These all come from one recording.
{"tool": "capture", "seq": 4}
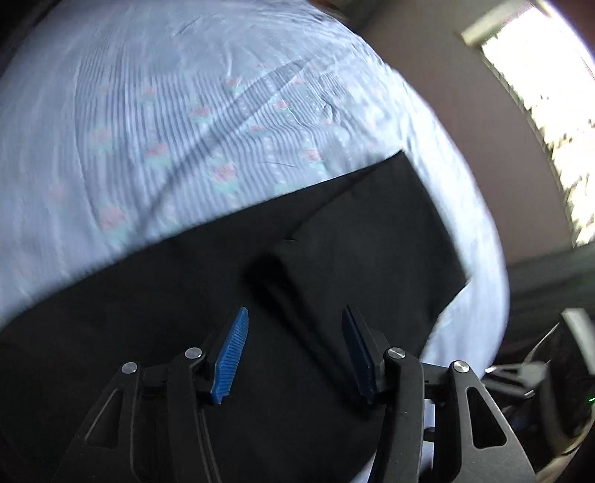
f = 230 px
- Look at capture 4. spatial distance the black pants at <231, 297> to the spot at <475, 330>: 16 inches
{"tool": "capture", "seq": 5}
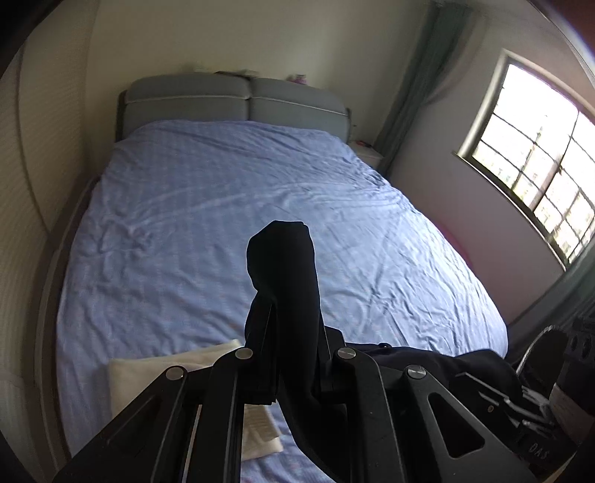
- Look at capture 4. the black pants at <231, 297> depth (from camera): 6 inches
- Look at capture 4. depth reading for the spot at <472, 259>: 13 inches
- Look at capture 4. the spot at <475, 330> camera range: 11 inches
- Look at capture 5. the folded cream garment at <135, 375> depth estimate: 12 inches
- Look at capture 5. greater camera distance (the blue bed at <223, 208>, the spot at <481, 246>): the spot at <481, 246>
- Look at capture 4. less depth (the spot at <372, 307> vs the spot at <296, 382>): the spot at <296, 382>
